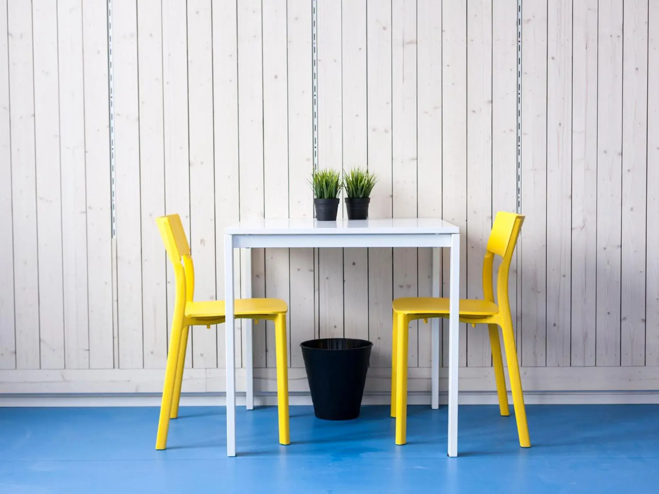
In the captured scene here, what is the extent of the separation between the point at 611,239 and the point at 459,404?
3.38 feet

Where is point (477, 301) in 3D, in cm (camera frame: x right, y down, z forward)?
(62, 23, 299)

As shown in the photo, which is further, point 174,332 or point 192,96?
point 192,96

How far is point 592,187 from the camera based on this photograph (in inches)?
129

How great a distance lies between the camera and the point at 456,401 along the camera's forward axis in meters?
2.61

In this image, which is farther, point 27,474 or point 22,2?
point 22,2

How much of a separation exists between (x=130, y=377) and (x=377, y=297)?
1212mm

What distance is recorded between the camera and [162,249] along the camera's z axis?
131 inches

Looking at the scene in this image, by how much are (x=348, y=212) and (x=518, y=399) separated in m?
1.03

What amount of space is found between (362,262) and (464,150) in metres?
0.69

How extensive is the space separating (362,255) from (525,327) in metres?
0.83

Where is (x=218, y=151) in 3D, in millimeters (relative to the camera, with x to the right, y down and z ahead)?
(-512, -438, 3287)

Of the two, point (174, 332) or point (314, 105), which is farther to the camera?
point (314, 105)

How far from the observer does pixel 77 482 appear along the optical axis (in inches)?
94.0

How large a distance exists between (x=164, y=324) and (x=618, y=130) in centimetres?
227

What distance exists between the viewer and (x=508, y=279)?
335cm

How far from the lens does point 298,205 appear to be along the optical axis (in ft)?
10.8

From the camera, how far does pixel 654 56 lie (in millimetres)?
3230

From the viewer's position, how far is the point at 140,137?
130 inches

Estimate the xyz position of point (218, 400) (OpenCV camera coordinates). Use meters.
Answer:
(-0.51, 0.71, 3.33)

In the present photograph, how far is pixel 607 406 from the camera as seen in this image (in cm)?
327
